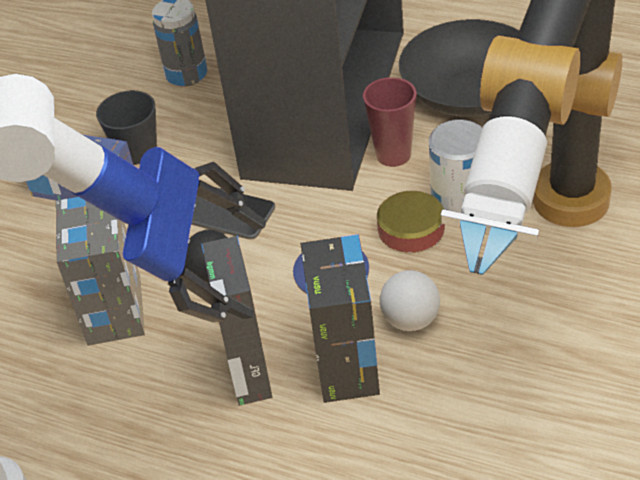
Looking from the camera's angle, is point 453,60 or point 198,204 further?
point 453,60

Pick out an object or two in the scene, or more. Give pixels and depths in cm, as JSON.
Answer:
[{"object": "ball", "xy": [409, 300], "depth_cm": 135.4}]

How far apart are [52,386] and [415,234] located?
0.471 metres

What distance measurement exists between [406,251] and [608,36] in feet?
1.174

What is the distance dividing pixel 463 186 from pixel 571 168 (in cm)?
13.2

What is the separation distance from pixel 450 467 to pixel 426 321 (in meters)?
0.180

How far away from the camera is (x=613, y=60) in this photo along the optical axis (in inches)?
52.94

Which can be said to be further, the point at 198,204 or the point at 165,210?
the point at 198,204

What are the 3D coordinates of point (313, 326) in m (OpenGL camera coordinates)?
(-0.007, -0.090, -1.245)

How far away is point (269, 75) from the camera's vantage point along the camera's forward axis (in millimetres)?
1467

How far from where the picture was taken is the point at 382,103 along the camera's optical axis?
1588 mm

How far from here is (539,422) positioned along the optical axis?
1.297 meters

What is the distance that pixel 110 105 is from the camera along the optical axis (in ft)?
5.405

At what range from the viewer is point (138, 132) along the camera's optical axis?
1.606 metres

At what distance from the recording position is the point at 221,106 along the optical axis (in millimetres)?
1727

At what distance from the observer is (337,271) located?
1256 millimetres

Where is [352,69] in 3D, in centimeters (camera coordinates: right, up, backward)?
(4.8, 25.0, -174.7)

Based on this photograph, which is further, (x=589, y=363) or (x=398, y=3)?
(x=398, y=3)
